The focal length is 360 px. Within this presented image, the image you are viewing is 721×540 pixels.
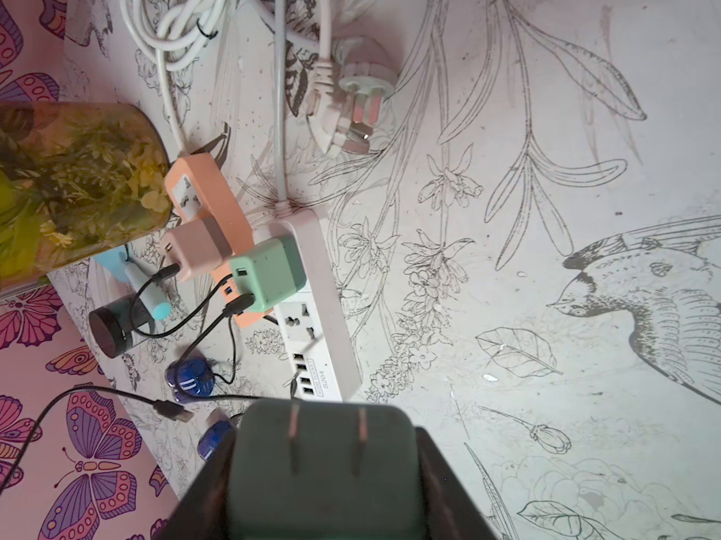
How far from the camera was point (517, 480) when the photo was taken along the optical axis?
284 millimetres

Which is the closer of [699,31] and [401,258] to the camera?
[699,31]

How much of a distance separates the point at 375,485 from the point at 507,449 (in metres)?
0.239

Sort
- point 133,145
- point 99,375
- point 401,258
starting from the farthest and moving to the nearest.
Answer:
point 99,375
point 133,145
point 401,258

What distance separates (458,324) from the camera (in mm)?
263

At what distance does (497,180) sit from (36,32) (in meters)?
0.574

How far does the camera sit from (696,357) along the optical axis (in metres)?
0.205

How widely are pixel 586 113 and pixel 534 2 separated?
58 millimetres

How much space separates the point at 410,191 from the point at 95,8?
40.0 cm

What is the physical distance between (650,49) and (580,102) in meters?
0.030

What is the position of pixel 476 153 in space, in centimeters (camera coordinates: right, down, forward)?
(6.8, -6.6, 21.9)

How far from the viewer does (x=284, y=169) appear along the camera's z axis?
11.42 inches

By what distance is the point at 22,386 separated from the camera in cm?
68.0

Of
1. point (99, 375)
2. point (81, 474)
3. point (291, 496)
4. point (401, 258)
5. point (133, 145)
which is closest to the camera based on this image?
point (291, 496)

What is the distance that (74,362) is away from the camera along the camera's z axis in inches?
29.61

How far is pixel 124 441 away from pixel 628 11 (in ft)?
3.193

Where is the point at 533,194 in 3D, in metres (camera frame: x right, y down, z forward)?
(0.096, -0.041, 0.212)

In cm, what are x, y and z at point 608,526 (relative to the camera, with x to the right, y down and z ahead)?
(15.7, 15.3, 26.1)

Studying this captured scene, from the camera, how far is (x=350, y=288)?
11.84 inches

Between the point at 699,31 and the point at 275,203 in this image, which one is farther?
the point at 275,203

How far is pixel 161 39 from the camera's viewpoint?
28.9 centimetres

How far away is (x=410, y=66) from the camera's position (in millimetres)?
219

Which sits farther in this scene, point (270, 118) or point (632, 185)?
point (270, 118)
